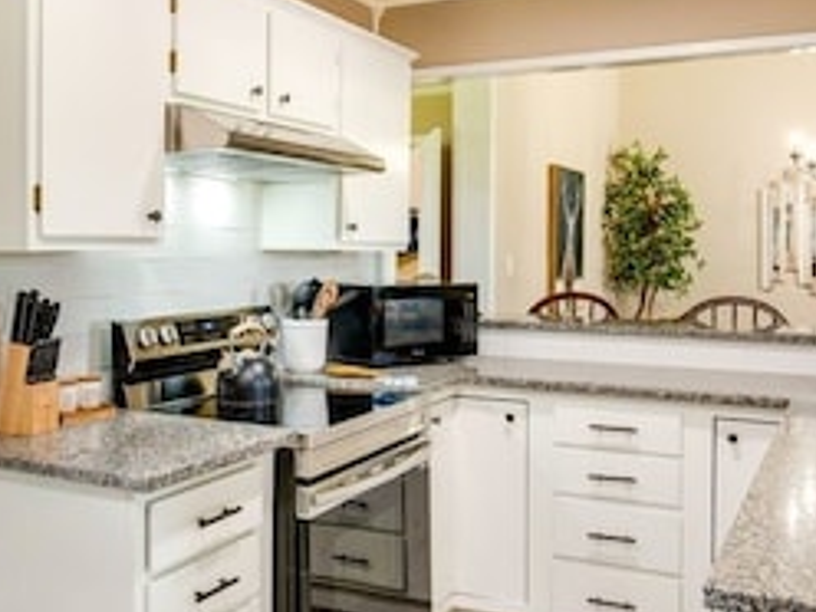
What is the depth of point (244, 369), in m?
2.699
